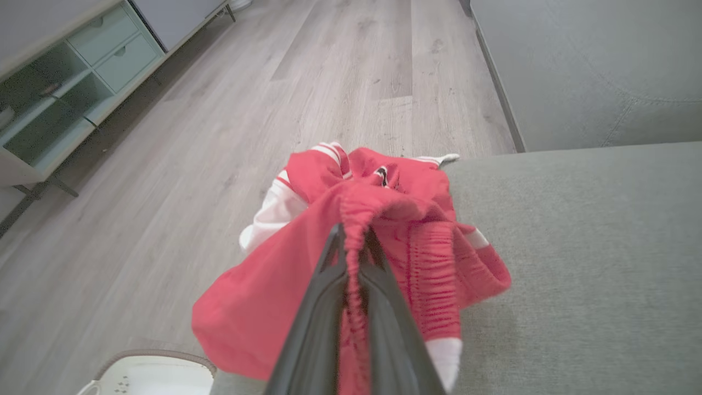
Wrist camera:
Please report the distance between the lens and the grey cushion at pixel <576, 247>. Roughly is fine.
9 inches

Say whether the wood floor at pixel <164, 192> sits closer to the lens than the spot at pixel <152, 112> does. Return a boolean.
true

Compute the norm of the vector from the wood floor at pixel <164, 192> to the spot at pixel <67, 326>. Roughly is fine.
21 inches

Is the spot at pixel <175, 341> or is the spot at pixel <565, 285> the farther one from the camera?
the spot at pixel <175, 341>

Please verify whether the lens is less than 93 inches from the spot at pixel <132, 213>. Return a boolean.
true

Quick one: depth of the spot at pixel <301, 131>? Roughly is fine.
42 inches

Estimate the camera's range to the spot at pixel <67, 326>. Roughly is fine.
30 inches

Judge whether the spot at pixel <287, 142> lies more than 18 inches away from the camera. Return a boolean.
true

